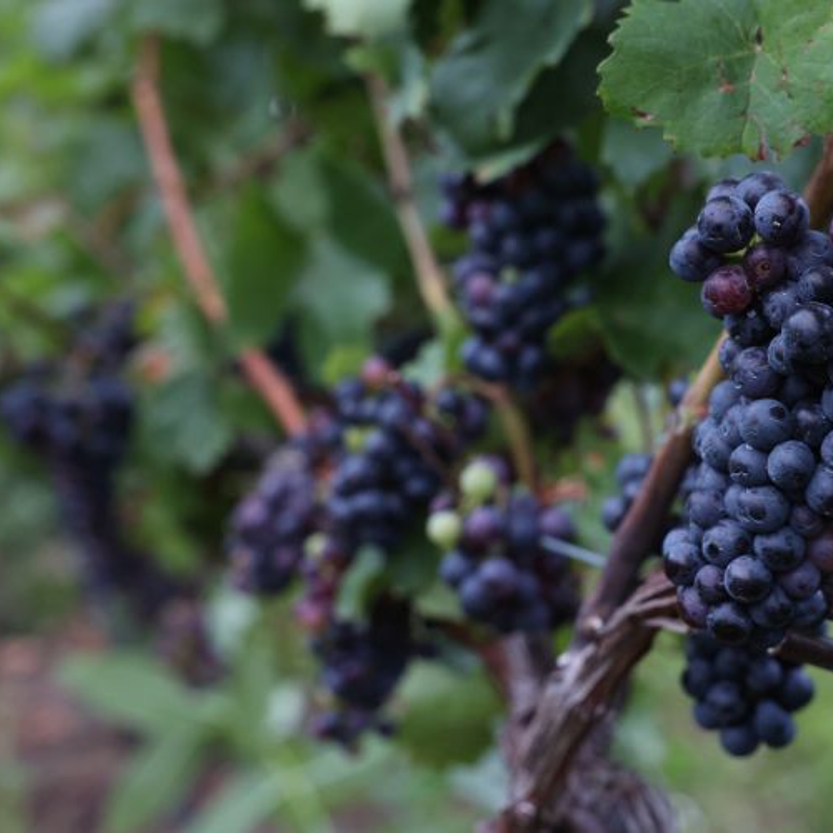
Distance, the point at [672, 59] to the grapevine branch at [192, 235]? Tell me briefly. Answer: My estimate is 495 millimeters.
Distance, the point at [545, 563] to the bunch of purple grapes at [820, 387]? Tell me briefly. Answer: My estimate is 201 millimeters.
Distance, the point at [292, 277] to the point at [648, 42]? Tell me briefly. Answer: My estimate is 423 millimeters.
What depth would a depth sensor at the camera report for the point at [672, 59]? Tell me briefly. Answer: That's 481 millimeters.
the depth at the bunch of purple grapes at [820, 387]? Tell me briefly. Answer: Estimated at 460 millimeters.
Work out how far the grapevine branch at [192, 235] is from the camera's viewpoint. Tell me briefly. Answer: Depth: 918 millimeters.
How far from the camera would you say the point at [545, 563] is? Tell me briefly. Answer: 635 millimeters.
